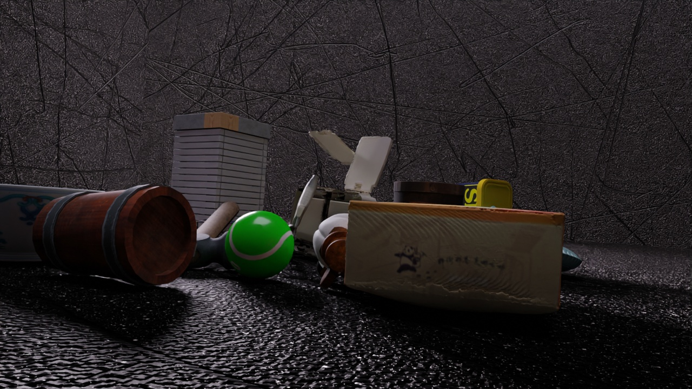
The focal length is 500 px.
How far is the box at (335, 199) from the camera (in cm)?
68.5
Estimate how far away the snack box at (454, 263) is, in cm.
41.9
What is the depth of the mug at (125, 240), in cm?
43.4
